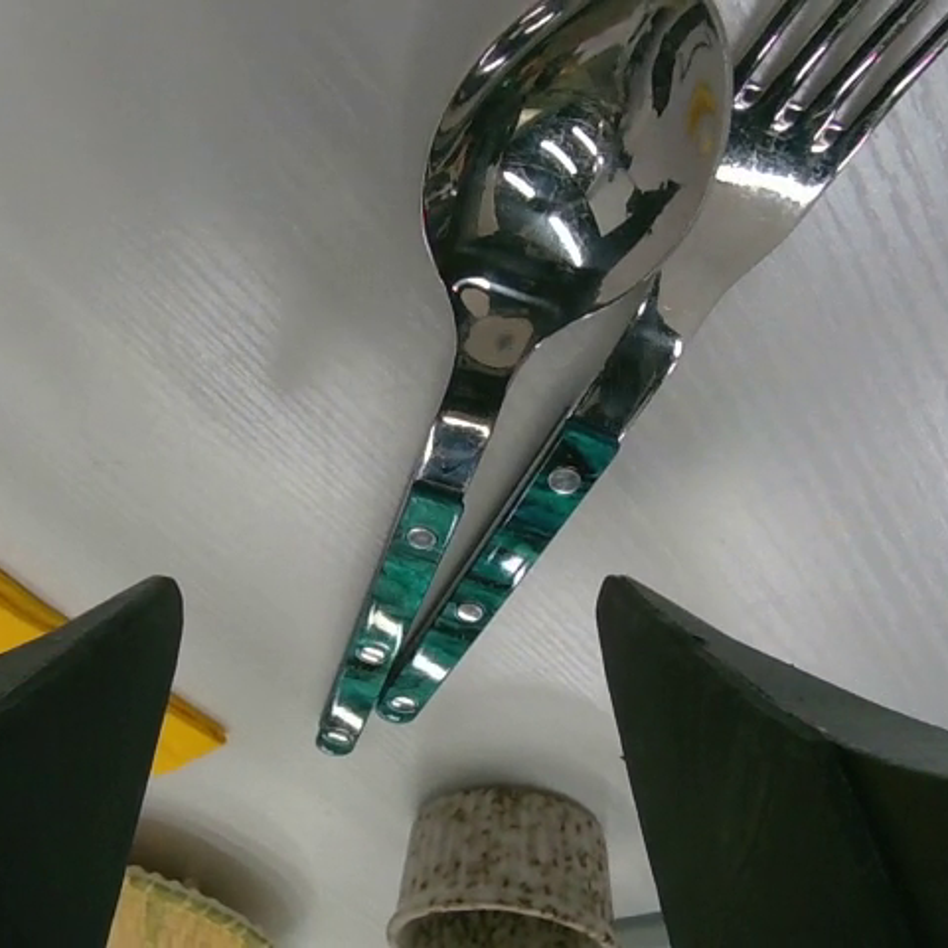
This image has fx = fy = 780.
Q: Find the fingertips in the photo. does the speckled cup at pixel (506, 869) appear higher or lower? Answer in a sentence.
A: The speckled cup at pixel (506, 869) is lower in the photo.
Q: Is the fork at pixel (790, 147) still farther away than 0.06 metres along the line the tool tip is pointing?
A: no
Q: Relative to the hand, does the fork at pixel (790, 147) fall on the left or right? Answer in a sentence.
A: To line up with the fork at pixel (790, 147), the gripper must shift right.
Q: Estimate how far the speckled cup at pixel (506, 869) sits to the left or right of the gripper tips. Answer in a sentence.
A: Seen from the wrist camera, the speckled cup at pixel (506, 869) is offset from the fingertips by 0.033 metres right.
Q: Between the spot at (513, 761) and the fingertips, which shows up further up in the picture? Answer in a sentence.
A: The fingertips are further up in the picture.
